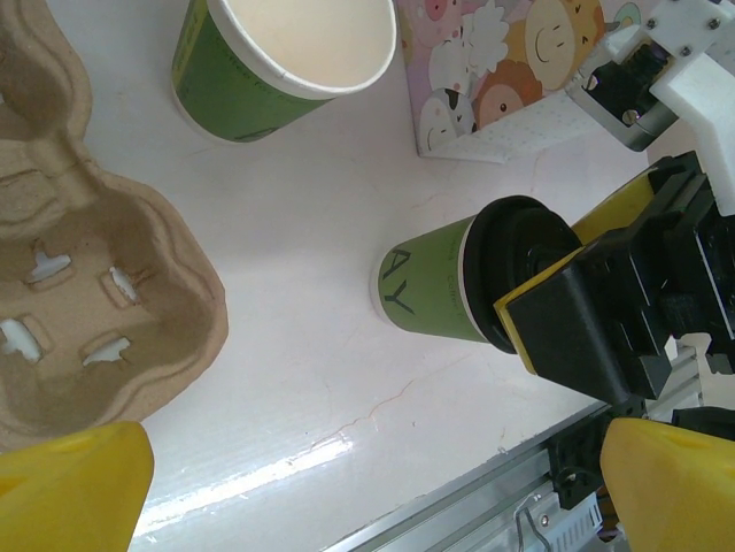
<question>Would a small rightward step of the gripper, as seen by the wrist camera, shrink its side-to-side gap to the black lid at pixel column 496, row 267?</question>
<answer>yes</answer>
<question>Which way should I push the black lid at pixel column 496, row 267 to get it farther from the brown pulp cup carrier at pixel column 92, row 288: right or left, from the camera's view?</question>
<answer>right</answer>
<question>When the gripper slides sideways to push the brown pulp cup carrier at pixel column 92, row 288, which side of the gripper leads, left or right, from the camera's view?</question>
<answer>left</answer>
